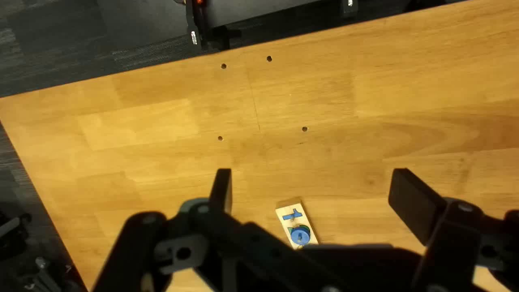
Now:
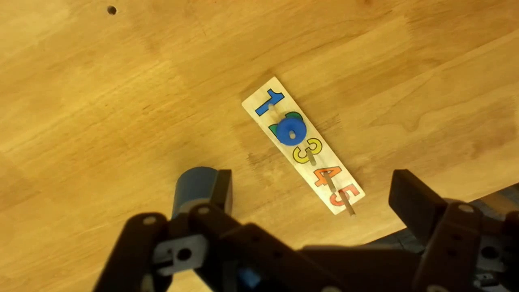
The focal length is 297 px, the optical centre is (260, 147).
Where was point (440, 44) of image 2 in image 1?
hidden
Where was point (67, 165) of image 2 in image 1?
[165, 201]
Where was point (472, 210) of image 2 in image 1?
on the gripper
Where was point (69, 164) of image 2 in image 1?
[166, 201]
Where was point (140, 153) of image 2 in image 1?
hidden
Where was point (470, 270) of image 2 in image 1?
on the gripper
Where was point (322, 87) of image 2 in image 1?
[329, 217]
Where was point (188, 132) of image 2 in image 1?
[239, 210]
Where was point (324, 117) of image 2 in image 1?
[324, 233]
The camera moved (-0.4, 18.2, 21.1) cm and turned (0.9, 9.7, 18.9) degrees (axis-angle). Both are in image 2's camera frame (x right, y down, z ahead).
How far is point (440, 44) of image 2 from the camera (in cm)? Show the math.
Same point in image 1: hidden, so can't triangulate
Depth by eye ≈ 35.1 cm
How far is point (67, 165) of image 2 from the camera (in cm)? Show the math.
Same point in image 1: (165, 201)
Lens distortion: small
Corrected for the turn = (165, 201) rotated by (-0.9, -9.7, -18.9) degrees = (132, 248)
Shift in y = 248 − 165 = 83 px
Pixels from centre = 248 − 147 = 101 px
Depth = (focal length × move down − pixels from centre × move ahead) ÷ shift = (297 × 18.2 − 101 × 21.1) ÷ 83 = (5405.4 − 2131.1) ÷ 83 = 3274.3 ÷ 83 = 39.4 cm
